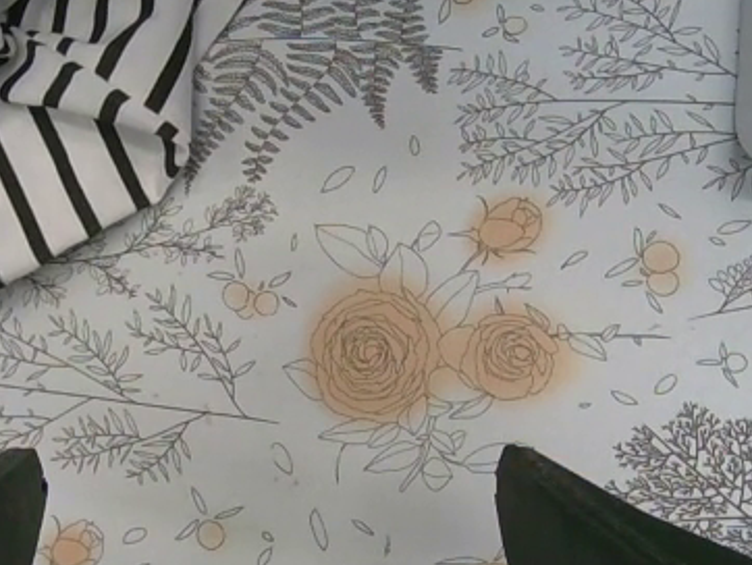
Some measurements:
If the camera pans left, will the black-and-white striped garment near 32,1 drift toward the middle of the frame?
Answer: yes
Pushing it toward the image centre, which direction does the black-and-white striped garment near 32,1 go: left or right?
Answer: right
